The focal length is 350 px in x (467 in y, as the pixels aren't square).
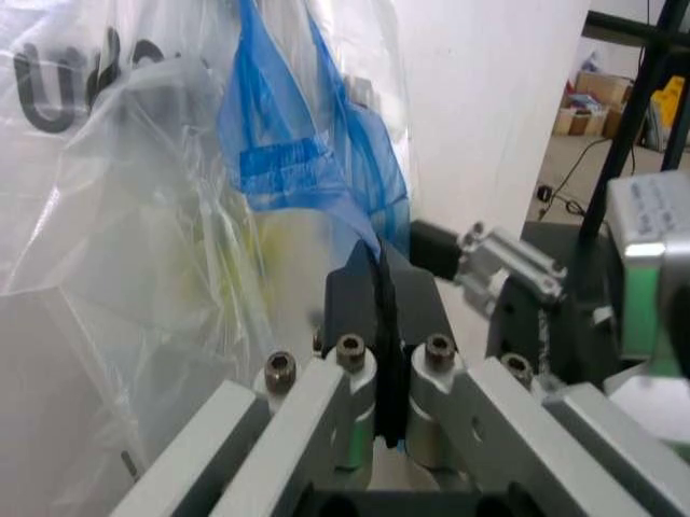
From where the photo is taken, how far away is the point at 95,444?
0.801ft

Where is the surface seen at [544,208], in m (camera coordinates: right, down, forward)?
(1.017, -0.196, 1.761)

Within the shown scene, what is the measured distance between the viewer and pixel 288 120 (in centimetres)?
16.4

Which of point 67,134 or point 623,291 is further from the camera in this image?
point 67,134

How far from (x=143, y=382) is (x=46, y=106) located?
0.15 m

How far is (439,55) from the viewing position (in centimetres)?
37.6

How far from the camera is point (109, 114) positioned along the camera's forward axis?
7.95 inches

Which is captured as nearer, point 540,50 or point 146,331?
point 146,331

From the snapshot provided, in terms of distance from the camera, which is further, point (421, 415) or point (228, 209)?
point (228, 209)

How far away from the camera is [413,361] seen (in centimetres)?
8.8

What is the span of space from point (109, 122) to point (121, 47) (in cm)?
3.2

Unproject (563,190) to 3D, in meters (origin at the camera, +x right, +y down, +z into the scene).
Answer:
(1.255, -0.300, 1.990)

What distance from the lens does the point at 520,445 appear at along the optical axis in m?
0.06

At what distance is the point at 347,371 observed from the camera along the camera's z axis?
8.8 centimetres

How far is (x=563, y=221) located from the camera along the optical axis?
5.427ft

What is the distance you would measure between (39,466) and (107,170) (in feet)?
0.51

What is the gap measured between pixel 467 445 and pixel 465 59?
398mm

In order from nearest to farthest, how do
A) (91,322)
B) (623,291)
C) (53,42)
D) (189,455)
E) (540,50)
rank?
1. (189,455)
2. (623,291)
3. (53,42)
4. (91,322)
5. (540,50)

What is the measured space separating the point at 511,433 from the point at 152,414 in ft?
0.89

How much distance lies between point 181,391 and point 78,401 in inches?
2.53

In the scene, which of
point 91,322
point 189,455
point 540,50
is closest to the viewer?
point 189,455

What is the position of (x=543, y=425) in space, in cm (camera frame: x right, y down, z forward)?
(3.7, 2.3, 6.4)

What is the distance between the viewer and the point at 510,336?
17.8 cm
